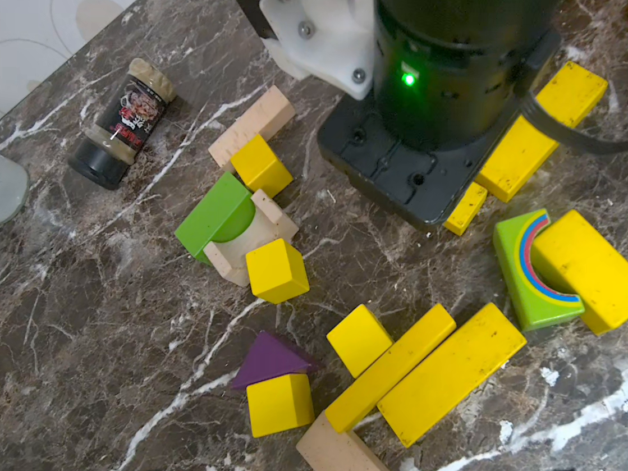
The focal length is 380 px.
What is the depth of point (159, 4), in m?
0.400
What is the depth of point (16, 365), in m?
0.336
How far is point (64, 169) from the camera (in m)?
0.380
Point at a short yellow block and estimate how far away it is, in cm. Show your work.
Location: (580, 265)
Edges: (570, 291), (615, 249)
Size in pixels = √((615 − 570)² + (291 − 249)²) = 62 px
Real size ≈ 3.1 cm
Depth = focal length × real size ÷ size in pixels = 380 × 3.1 ÷ 62 = 19.0 cm
